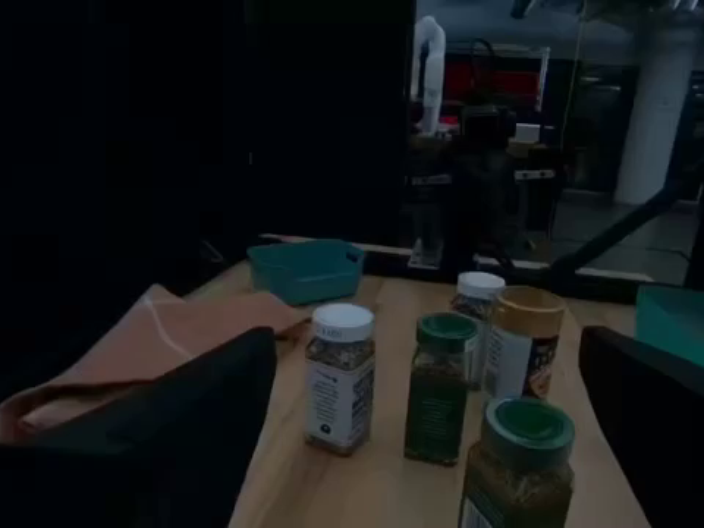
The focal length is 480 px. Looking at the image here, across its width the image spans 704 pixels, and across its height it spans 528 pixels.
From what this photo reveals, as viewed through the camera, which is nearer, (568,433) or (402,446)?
(568,433)

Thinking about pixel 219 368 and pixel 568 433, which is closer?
pixel 219 368

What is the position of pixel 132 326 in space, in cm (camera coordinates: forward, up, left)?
(51.2, -6.5, 22.7)

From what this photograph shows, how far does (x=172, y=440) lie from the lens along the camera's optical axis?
68 mm

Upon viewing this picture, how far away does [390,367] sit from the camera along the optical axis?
0.500 metres

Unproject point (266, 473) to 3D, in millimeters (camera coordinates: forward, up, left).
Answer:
(347, -151, 61)

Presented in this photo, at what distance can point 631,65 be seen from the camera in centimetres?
465.1

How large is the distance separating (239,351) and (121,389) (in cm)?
36.6

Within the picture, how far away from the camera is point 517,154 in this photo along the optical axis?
0.583m

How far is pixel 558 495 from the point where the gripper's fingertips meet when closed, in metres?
0.171

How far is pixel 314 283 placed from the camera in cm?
64.4

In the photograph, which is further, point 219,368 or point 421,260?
point 421,260

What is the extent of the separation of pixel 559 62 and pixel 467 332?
17.172 ft

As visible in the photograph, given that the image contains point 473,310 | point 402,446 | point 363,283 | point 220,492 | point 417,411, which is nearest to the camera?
point 220,492

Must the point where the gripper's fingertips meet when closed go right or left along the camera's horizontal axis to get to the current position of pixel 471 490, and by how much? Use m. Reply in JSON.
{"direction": "right", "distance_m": 0.046}

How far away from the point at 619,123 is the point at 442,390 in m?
5.515

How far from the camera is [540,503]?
0.224 metres

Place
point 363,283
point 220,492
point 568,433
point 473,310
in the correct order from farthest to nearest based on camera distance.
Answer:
point 363,283 → point 473,310 → point 568,433 → point 220,492

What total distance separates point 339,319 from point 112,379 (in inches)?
8.10

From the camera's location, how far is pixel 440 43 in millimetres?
2689

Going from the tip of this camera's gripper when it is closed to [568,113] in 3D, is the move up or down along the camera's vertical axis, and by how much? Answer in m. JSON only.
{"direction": "up", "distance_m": 1.622}

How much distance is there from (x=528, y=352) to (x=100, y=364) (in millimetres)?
373

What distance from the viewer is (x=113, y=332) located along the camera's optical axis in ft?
1.631

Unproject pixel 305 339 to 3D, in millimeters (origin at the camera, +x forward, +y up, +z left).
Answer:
(550, -87, 52)

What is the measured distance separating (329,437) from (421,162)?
0.359 m

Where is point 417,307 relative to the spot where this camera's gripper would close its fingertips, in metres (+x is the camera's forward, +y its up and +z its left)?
(0.553, -0.041, -0.073)

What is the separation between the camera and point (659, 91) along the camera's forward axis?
462.0 cm
